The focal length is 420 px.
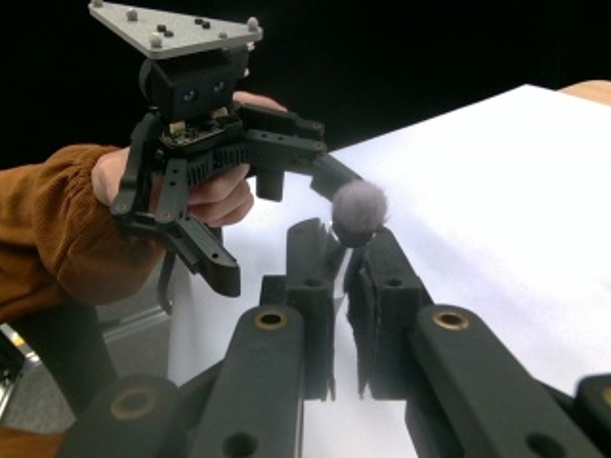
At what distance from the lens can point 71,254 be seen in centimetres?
31.8

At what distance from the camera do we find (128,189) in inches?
8.28

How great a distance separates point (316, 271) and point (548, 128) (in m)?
0.467

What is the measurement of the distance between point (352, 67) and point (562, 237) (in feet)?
2.462

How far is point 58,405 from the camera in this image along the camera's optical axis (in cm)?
125.9

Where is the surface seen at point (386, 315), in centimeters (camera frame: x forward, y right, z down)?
(7.6, 1.5, 1.6)

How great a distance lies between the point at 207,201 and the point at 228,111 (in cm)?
6.1

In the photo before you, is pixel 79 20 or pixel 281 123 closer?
pixel 281 123

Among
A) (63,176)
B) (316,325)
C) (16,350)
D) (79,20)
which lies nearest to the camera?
(316,325)

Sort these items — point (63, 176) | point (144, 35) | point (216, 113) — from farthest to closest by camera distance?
point (63, 176) > point (216, 113) > point (144, 35)

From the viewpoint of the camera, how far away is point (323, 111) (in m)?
0.994

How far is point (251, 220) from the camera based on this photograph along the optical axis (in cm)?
45.0

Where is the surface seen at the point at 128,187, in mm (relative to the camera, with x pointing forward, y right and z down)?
(211, -91, -21)

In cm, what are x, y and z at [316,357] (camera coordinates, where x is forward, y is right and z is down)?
(8.0, 0.2, 2.5)

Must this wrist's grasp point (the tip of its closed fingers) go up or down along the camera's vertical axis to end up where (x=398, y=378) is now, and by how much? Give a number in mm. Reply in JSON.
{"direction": "down", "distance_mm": 23}

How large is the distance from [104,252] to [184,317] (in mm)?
83

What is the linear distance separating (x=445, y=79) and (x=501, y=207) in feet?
2.463

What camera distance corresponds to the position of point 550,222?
33.0 cm

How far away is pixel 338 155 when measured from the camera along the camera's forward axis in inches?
20.91

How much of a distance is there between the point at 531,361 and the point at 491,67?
3.160 ft

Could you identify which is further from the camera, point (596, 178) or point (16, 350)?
point (16, 350)

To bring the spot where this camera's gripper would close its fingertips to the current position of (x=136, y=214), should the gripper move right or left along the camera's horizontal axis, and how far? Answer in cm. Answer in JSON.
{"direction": "left", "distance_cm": 9.0}

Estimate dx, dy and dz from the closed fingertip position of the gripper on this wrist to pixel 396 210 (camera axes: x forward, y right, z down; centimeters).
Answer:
(28.6, 7.9, -2.4)

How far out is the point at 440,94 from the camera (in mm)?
1023

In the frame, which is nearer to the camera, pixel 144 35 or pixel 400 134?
pixel 144 35

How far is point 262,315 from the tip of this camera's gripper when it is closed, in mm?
44

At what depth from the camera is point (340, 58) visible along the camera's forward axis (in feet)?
3.083
